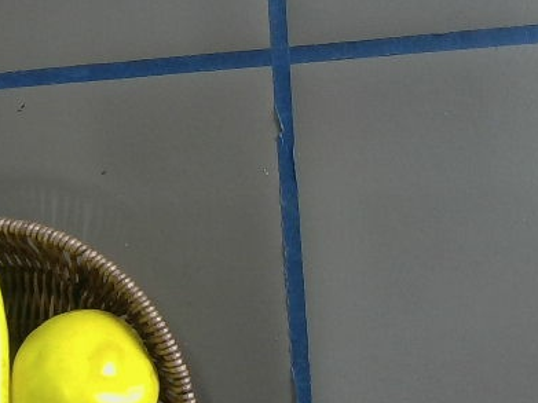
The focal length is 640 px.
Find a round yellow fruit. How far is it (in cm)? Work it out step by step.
Location: (84, 387)
Opposite edges: (11, 379), (157, 379)
Size in the image = 157 - 11 = 146 px
Physical size: about 7.0 cm
Distance = focal length * physical size / size in the image = 640 * 7.0 / 146 = 30.7 cm
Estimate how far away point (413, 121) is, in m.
0.352
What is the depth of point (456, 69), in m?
0.349
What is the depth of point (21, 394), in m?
0.302
